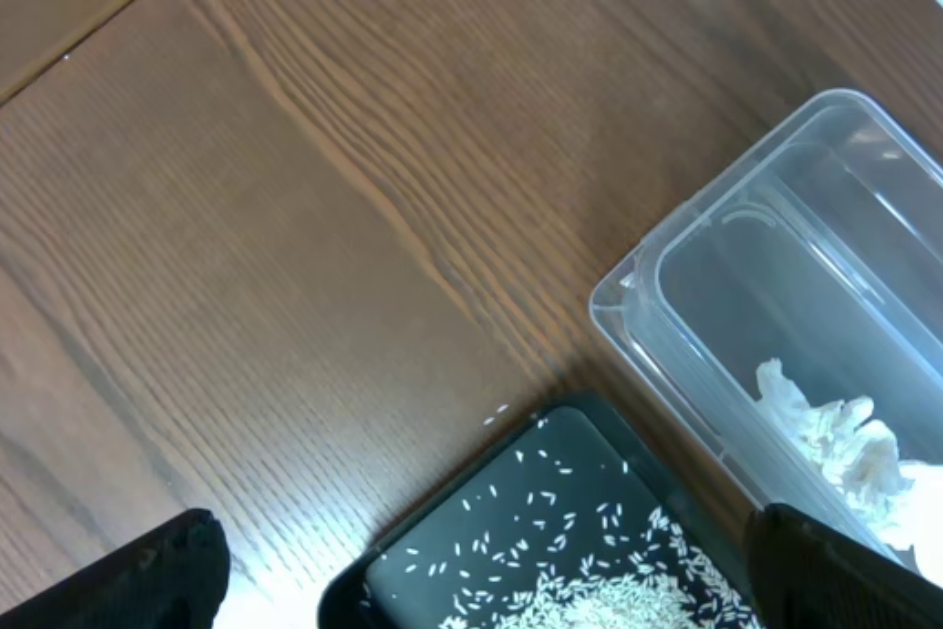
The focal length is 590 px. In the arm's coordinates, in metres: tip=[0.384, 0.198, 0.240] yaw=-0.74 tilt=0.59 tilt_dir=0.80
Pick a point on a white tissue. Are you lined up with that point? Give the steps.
White tissue: at (918, 500)
Where the gripper would land: (470, 443)
Gap right in the image ~ 0.227 m
Gap up in the image ~ -0.025 m
Image right, in the arm's axes = (cos(yaw), sin(yaw)) = (cos(-0.74), sin(-0.74)) = (0.738, -0.674)
Image up, in the arm's axes = (-sin(yaw), cos(yaw)) = (0.674, 0.738)
Move = gap right * image right + gap up * image up = 0.227 * (0.738, -0.674) + (-0.025) * (0.674, 0.738) = (0.151, -0.171) m
Target = tip + move = (0.384, 0.198) + (0.151, -0.171) = (0.535, 0.027) m
Length of the move = sqrt(0.151**2 + (-0.171)**2) = 0.228 m
Lined up (within 0.02 m)? 0.228 >= 0.02, so no
